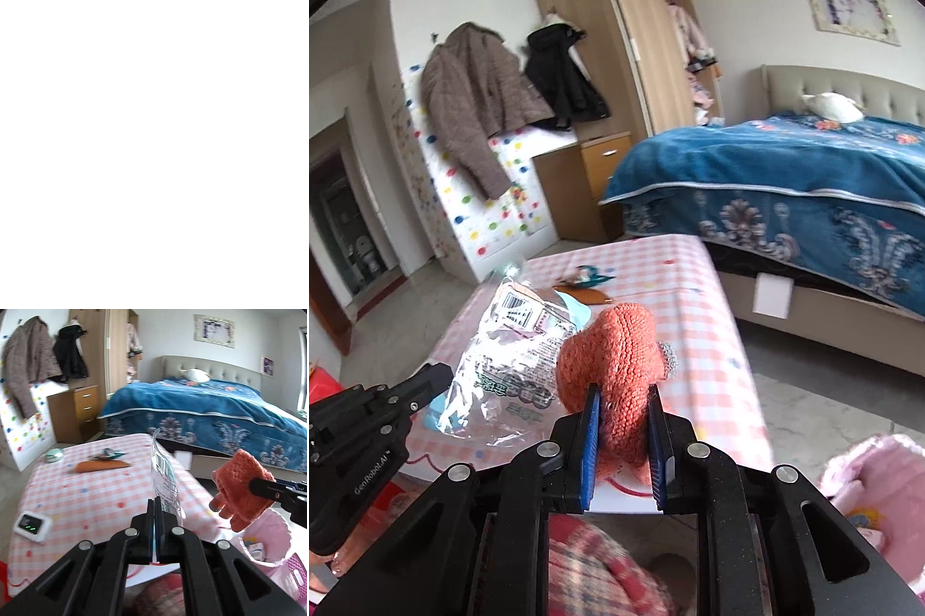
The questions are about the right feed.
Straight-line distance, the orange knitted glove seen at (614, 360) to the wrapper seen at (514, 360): 3.6 inches.
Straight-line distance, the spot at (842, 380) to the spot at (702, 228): 22.3 inches.
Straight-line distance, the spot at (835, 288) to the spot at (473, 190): 63.4 inches.
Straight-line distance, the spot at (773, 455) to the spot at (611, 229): 54.4 inches.
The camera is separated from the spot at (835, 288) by 19.1 inches.
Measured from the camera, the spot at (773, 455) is 20.8 inches away.
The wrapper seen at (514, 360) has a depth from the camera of 7.0 inches.
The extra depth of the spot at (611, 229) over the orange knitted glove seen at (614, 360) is 58.9 inches.
